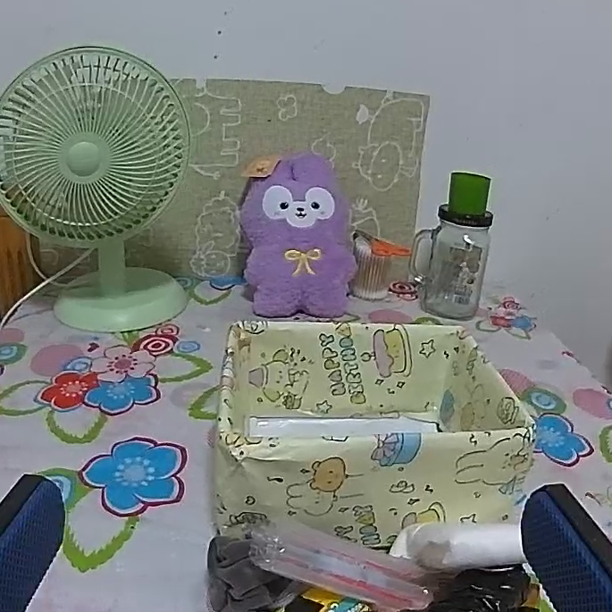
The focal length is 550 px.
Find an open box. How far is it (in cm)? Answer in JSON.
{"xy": [375, 458], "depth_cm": 30.5}
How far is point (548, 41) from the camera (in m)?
0.690
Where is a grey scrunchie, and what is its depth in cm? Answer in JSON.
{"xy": [237, 583], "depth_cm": 27.5}
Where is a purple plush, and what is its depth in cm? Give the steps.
Position in the image: (297, 248)
Endpoints: (248, 241), (350, 233)
Size in the image = √((350 - 248)² + (241 - 233)²) = 102 px
Physical size ≈ 13.0 cm
Depth = focal length · physical size / size in the image = 550 · 13.0 / 102 = 70.1 cm
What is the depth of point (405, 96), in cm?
72.0
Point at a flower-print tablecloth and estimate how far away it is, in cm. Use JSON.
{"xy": [125, 476], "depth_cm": 40.2}
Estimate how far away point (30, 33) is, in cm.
62.8
